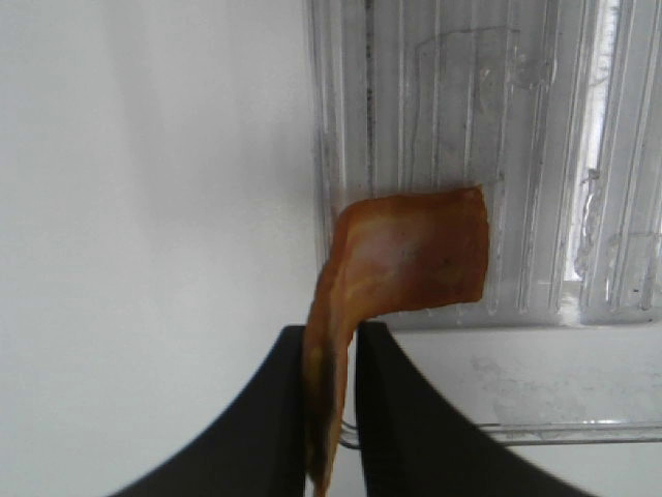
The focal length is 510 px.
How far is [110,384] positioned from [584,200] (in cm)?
18.9

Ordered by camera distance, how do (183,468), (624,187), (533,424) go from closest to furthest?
(183,468), (533,424), (624,187)

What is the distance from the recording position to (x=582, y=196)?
17.5 centimetres

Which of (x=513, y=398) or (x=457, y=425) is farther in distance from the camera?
(x=513, y=398)

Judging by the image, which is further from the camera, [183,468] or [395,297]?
[395,297]

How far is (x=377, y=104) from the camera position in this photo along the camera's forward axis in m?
0.17

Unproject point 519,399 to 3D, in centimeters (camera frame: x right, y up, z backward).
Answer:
(6.0, -5.4, -16.1)

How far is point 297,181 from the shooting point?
0.571ft

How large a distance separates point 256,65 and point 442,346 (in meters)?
0.12

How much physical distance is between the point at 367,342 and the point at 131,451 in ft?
0.51

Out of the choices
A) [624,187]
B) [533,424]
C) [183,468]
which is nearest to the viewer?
[183,468]

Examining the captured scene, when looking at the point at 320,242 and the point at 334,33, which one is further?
the point at 320,242

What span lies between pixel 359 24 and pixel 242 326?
0.374 ft

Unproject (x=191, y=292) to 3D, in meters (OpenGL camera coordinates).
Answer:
(-0.051, -0.025, -0.188)

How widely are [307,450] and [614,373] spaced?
0.15 m

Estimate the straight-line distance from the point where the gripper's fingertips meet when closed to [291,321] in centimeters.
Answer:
7.3

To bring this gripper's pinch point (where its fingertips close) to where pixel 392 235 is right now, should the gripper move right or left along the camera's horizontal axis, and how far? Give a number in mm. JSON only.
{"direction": "right", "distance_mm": 22}

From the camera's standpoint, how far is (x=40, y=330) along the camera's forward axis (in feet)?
0.64

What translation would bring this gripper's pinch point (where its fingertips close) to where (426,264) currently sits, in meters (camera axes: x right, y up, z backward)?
(0.034, 0.018, -0.058)

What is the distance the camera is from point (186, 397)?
0.669 feet

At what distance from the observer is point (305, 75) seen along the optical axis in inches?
6.38

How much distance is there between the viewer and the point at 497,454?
6.8 cm

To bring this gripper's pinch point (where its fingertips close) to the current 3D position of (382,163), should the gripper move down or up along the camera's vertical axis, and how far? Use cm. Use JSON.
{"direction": "up", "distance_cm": 5.3}

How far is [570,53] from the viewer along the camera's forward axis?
0.16m

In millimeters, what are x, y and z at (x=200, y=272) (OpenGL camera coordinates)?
(-47, -17, -186)

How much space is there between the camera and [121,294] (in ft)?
0.62

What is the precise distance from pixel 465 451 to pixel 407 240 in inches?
4.34
